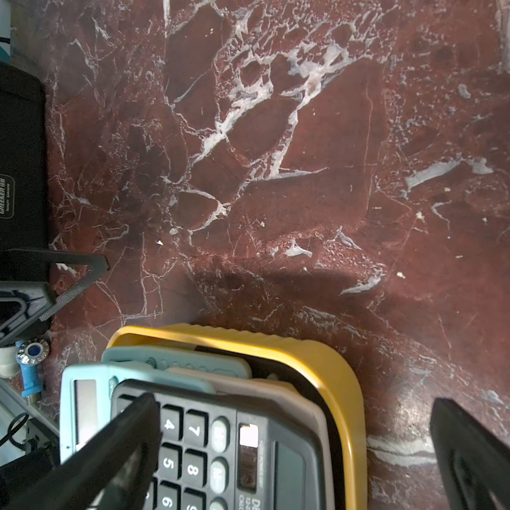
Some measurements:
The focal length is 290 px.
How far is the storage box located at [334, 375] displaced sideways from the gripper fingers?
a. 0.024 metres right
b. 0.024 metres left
a
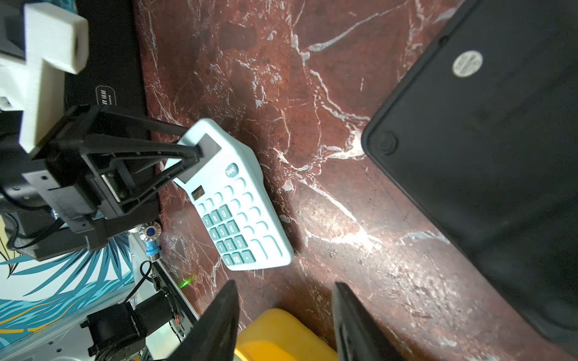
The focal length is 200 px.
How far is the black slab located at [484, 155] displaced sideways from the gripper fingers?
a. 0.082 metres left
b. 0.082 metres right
b
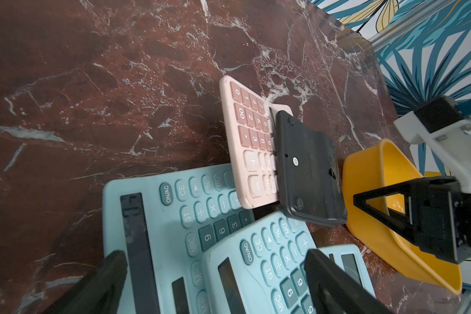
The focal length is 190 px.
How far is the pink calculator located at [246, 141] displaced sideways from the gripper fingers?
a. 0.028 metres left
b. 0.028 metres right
b
